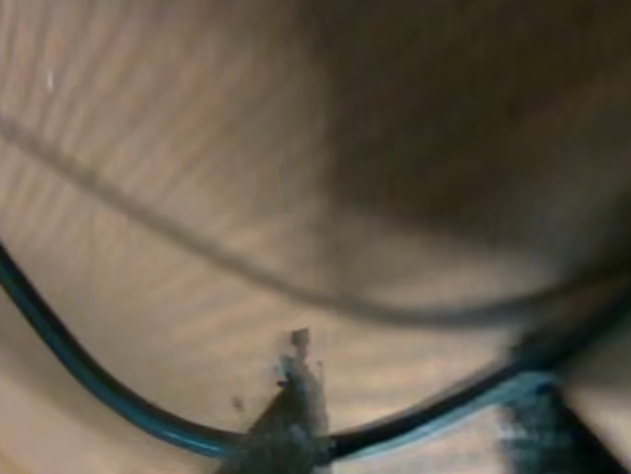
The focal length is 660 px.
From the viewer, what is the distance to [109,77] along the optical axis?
106 millimetres

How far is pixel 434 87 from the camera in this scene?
0.07 meters

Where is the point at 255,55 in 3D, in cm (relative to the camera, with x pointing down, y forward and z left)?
(-2.3, 8.2, 0.7)

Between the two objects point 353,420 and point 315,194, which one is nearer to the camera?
point 315,194

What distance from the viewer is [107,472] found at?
0.40m

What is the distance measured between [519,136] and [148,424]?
220 millimetres

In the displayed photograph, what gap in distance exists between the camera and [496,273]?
84mm

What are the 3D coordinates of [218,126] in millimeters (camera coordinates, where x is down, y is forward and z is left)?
(-16, 98, 14)

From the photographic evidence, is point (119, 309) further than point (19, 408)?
No

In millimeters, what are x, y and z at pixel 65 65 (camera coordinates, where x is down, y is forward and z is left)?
(-28, 111, 41)

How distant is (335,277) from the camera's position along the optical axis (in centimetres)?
10.8

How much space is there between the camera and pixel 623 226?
0.219 ft

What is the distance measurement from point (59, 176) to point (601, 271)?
0.11 meters

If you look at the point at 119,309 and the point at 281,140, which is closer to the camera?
the point at 281,140

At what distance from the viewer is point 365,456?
0.15m

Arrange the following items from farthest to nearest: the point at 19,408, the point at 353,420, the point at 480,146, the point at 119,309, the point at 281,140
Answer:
1. the point at 19,408
2. the point at 119,309
3. the point at 353,420
4. the point at 281,140
5. the point at 480,146

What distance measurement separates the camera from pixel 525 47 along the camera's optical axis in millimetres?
59

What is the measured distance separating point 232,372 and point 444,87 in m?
0.11

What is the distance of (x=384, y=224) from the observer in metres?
0.09

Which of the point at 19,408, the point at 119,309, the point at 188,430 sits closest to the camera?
the point at 119,309

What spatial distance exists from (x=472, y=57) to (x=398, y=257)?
3.7cm

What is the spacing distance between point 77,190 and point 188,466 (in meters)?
0.16
